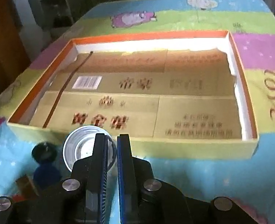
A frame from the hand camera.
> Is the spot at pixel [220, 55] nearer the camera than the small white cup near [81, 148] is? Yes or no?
No.
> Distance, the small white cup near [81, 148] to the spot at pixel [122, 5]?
60.6 centimeters.
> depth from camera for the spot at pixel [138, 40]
39.0 centimeters.
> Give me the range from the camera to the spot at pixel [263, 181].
19.4 centimeters.
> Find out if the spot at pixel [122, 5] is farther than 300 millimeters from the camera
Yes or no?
Yes.
